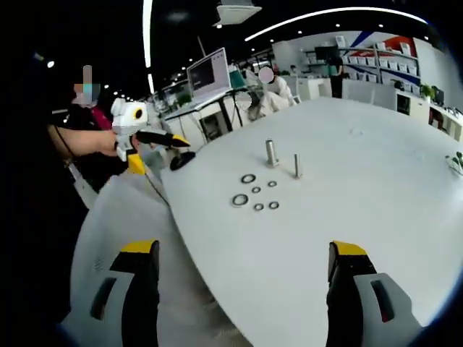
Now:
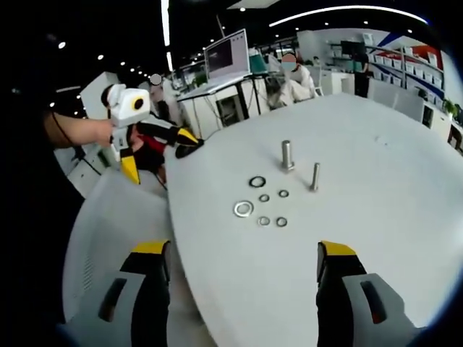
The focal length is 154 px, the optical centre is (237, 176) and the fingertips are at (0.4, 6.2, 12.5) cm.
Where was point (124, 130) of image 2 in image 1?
[127, 136]
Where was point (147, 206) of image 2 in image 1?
[150, 212]
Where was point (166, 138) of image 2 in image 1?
[162, 143]
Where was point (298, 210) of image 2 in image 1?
[287, 194]
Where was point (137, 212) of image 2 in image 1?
[141, 216]
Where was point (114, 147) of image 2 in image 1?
[120, 148]
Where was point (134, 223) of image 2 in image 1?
[140, 225]
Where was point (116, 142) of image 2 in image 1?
[122, 145]
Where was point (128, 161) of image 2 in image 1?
[135, 157]
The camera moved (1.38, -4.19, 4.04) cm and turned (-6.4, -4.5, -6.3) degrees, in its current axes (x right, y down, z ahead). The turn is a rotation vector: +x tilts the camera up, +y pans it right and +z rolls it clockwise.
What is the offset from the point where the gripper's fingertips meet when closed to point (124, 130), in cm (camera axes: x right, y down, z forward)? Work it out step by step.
Match in image 1: (127, 136)
Lens distortion: too large to triangulate
Depth by eye ≈ 20.9 cm
Right of the camera ≈ -20.1 cm
Down from the camera ≈ -8.2 cm
Offset = (right, down, depth) - fingertips = (-20.1, -8.2, 20.9) - (0.4, 6.2, 12.5) = (-20.5, -14.4, 8.4) cm
Between the fingers? no
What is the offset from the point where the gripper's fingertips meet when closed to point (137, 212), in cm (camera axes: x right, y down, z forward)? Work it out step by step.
Match in image 1: (141, 216)
Lens distortion: too large to triangulate
Depth by eye ≈ 25.4 cm
Right of the camera ≈ -20.0 cm
Down from the camera ≈ 7.3 cm
Offset = (right, down, depth) - fingertips = (-20.0, 7.3, 25.4) - (0.4, 6.2, 12.5) = (-20.4, 1.1, 12.9) cm
Between the fingers? no
